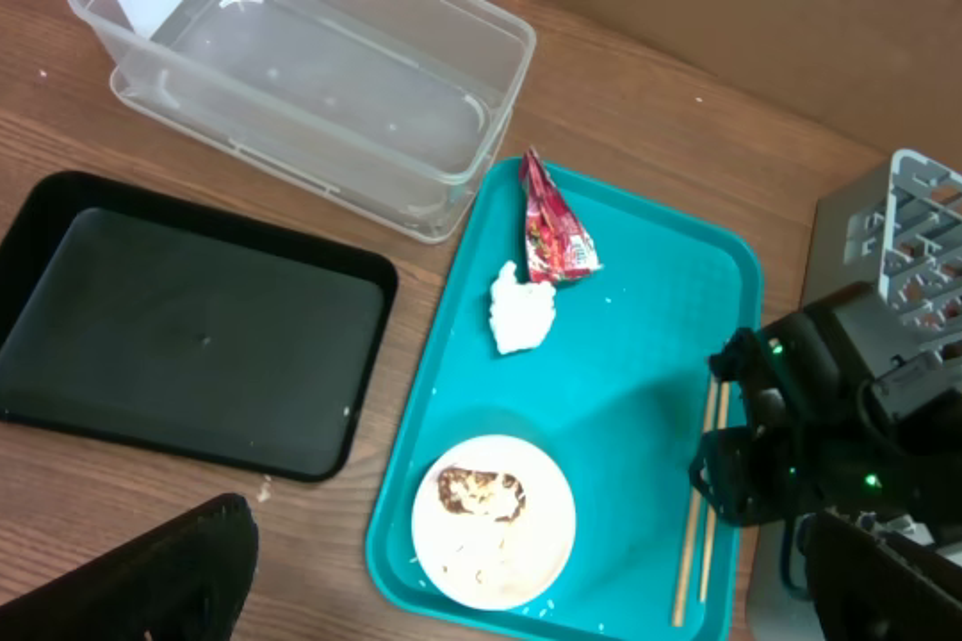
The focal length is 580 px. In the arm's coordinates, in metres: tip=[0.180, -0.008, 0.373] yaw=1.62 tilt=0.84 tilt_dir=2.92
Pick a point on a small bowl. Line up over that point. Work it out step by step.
Small bowl: at (455, 536)
Spot straight below the gripper: (388, 526)
Error right in the picture ≈ 0.048 m
Error up in the picture ≈ -0.006 m
Picture right, in the arm's axes = (cos(yaw), sin(yaw)) = (cos(1.62), sin(1.62)) = (-0.049, 0.999)
Picture up, in the arm's axes = (-sin(yaw), cos(yaw)) = (-0.999, -0.049)
Move = error right · picture right + error up · picture up = 0.048 · (-0.049, 0.999) + (-0.006) · (-0.999, -0.049) = (0.004, 0.048) m
Target = tip + move = (0.180, -0.008) + (0.004, 0.048) = (0.184, 0.040) m
Length of the move = √(0.004² + 0.048²) = 0.048 m
Lined up already (within 0.02 m)? 0.048 ≥ 0.02, so no
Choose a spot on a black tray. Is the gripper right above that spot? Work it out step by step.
Black tray: at (173, 323)
Spot straight below the gripper: (388, 526)
Error right in the picture ≈ -0.176 m
Error up in the picture ≈ 0.147 m
Picture right, in the arm's axes = (cos(yaw), sin(yaw)) = (cos(1.62), sin(1.62)) = (-0.049, 0.999)
Picture up, in the arm's axes = (-sin(yaw), cos(yaw)) = (-0.999, -0.049)
Move = error right · picture right + error up · picture up = -0.176 · (-0.049, 0.999) + 0.147 · (-0.999, -0.049) = (-0.138, -0.183) m
Target = tip + move = (0.180, -0.008) + (-0.138, -0.183) = (0.042, -0.191) m
Length of the move = √((-0.138)² + (-0.183)²) = 0.229 m
Lined up (within 0.02 m)? 0.229 ≥ 0.02, so no
